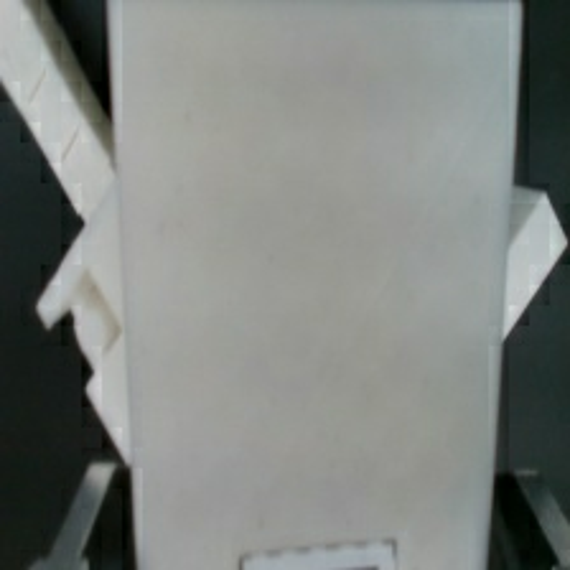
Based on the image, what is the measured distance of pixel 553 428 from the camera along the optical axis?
0.246 m

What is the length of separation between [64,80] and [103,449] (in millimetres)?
115

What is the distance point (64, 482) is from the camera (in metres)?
0.233

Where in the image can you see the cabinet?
(306, 281)

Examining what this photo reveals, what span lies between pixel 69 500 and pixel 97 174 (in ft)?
0.373

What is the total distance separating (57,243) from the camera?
217mm

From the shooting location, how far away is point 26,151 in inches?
8.34

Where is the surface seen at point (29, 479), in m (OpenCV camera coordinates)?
(-0.149, 0.064, 0.232)

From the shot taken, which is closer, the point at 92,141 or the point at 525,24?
the point at 92,141

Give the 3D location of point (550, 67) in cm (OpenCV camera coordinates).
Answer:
(14.4, -6.6, 22.1)

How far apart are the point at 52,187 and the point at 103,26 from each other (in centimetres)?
5.5

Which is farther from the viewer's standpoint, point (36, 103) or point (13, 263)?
point (13, 263)

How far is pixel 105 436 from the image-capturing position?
0.231 metres

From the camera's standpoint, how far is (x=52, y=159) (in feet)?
0.640

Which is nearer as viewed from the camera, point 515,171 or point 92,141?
point 92,141

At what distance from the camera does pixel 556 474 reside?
250 millimetres

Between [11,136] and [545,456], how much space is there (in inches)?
12.71

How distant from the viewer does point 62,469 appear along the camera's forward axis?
232 mm
